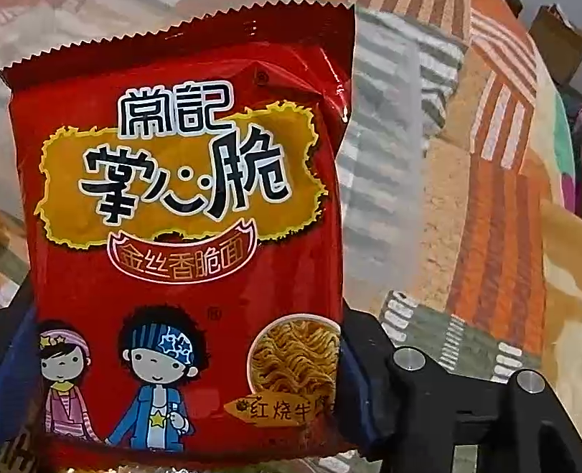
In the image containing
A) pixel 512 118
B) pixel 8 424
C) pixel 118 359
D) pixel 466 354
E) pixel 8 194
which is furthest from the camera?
pixel 512 118

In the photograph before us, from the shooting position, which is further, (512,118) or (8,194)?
(512,118)

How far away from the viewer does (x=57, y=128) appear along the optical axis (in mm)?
89

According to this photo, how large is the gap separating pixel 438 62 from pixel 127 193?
33.5 centimetres

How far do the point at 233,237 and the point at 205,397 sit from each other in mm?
35

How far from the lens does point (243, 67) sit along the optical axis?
93 millimetres

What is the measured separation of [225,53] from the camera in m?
0.094

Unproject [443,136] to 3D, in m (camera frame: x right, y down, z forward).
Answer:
(0.119, -0.070, 0.321)

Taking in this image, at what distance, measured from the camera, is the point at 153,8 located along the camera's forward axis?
30.3 centimetres

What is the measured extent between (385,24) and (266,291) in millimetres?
338

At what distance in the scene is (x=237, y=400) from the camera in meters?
0.090

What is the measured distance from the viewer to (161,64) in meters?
0.093

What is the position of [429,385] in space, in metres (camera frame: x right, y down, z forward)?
(0.028, 0.029, 0.080)

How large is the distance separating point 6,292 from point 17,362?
0.100m

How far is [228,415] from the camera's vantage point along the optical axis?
0.295ft

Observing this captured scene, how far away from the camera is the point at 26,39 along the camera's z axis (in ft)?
0.815

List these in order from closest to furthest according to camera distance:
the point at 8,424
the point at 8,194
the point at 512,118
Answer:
the point at 8,424
the point at 8,194
the point at 512,118

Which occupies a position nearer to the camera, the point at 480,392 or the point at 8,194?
the point at 480,392

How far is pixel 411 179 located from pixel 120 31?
227 mm

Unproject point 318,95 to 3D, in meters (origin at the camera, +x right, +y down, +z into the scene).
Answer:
(0.007, -0.030, 0.094)

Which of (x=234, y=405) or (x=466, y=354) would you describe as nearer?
(x=234, y=405)

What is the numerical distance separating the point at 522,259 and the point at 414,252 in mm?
83

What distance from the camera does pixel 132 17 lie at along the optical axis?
0.956ft
